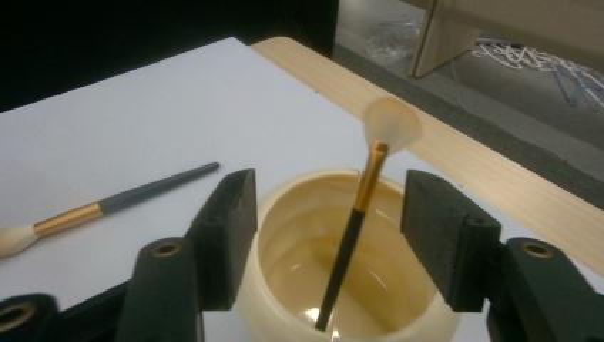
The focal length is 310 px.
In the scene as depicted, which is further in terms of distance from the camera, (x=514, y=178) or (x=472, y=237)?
(x=514, y=178)

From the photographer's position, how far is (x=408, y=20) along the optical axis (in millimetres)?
2094

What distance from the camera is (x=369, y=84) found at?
1.443 feet

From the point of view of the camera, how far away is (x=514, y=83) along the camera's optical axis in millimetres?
1648

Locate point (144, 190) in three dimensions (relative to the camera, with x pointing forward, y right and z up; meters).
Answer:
(0.269, -0.137, -0.017)

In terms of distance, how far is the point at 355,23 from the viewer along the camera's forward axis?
2089mm

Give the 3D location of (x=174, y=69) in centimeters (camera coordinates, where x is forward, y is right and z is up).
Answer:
(41.7, -17.2, 13.8)

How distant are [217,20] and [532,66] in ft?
6.479

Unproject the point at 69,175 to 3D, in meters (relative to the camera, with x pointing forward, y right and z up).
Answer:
(0.289, -0.219, -0.005)

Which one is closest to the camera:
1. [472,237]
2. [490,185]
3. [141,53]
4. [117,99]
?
[472,237]

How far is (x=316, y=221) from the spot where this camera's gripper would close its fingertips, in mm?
80

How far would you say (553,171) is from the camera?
48.62 inches

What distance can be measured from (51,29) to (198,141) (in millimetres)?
243

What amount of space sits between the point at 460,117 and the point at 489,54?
708 mm

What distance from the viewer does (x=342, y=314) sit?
0.205 metres

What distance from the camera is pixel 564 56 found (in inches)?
45.96

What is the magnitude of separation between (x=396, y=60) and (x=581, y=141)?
3.119ft

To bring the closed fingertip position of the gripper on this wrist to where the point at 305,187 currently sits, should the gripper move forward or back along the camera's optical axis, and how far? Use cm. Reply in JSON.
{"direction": "forward", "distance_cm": 5.1}

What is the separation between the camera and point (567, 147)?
1.326m

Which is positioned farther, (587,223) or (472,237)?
(587,223)

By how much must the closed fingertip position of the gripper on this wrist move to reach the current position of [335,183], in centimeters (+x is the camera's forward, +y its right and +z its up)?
(5.9, 1.0, 0.0)

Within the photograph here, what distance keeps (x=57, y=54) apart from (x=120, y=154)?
19.3 cm

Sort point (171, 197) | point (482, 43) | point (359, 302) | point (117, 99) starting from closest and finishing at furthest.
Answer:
point (359, 302) < point (171, 197) < point (117, 99) < point (482, 43)

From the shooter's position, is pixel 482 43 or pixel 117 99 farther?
pixel 482 43

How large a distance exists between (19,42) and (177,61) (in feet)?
0.558

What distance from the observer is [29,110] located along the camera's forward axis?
0.353 metres

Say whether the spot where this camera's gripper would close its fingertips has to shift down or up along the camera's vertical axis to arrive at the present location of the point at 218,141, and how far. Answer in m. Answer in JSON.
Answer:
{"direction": "up", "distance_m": 0.037}
